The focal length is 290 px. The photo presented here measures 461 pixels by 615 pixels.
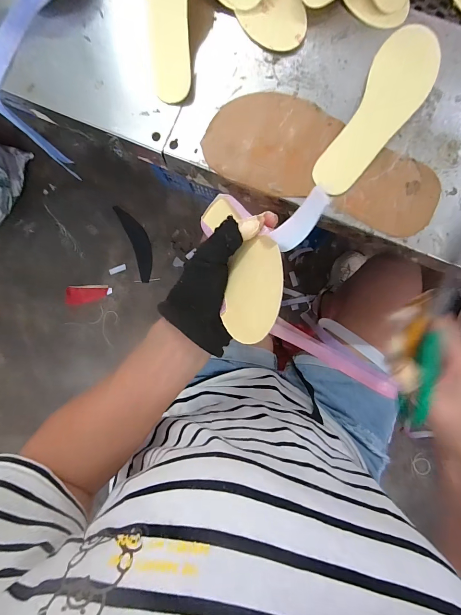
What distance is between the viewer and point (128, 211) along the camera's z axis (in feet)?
3.639

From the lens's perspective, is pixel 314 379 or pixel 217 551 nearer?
pixel 217 551

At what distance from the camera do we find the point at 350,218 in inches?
12.19

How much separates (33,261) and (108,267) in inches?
11.78

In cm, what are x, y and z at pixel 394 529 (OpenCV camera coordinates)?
(9.7, 13.1, 17.1)

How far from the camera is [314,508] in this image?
0.165 metres

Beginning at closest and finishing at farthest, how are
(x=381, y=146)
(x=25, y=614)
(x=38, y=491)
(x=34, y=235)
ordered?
(x=25, y=614) → (x=38, y=491) → (x=381, y=146) → (x=34, y=235)

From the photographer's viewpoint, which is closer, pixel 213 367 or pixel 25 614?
pixel 25 614

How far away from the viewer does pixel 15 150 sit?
3.312 feet

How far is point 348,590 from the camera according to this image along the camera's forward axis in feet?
0.453

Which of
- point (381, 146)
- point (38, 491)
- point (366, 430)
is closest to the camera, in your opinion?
point (38, 491)

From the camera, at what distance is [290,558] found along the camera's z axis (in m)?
0.143

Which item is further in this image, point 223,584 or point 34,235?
point 34,235

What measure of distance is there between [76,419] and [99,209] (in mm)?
1001

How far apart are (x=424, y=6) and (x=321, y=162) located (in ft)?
0.731

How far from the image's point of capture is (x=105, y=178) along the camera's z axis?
1040 mm

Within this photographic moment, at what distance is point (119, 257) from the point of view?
1065mm

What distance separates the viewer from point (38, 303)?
1104mm

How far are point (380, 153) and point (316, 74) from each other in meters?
0.110

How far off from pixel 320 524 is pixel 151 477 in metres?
0.101

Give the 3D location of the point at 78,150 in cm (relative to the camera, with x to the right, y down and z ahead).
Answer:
(-52.9, -54.6, 100.3)

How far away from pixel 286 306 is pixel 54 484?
86.2 cm

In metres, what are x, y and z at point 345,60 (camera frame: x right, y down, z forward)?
(0.122, -0.262, 0.307)
